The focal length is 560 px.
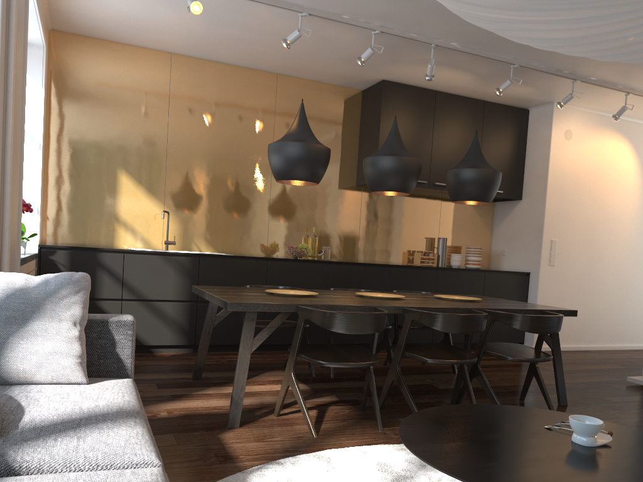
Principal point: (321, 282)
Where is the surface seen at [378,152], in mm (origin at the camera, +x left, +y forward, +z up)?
(-389, 3800, 890)

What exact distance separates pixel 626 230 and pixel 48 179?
21.1 ft

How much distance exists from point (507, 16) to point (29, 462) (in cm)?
149

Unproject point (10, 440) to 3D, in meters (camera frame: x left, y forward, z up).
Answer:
(0.81, 1.44, -0.41)

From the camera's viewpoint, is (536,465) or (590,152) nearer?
(536,465)

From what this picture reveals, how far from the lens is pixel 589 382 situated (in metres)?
4.77

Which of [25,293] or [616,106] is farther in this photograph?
[616,106]

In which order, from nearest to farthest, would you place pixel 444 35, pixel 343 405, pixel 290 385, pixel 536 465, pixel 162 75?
1. pixel 536 465
2. pixel 290 385
3. pixel 343 405
4. pixel 444 35
5. pixel 162 75

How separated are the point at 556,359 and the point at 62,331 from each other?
323cm

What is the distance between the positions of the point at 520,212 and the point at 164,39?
4.30m

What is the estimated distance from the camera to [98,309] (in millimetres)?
4606

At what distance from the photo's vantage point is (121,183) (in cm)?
526

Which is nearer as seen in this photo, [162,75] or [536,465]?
[536,465]

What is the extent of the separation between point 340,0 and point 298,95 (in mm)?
1907

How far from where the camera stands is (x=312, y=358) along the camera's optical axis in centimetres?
301

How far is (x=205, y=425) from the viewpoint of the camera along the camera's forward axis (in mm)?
2988

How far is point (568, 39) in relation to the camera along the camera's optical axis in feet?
3.91

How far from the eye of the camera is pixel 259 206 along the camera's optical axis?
19.0 feet

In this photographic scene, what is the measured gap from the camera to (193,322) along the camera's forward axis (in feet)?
16.1

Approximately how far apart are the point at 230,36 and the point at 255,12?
0.60 metres

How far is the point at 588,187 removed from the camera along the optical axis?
6441 mm

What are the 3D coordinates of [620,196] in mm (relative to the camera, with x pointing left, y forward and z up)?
(-3589, 6661, 1032)

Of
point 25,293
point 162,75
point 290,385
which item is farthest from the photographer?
point 162,75
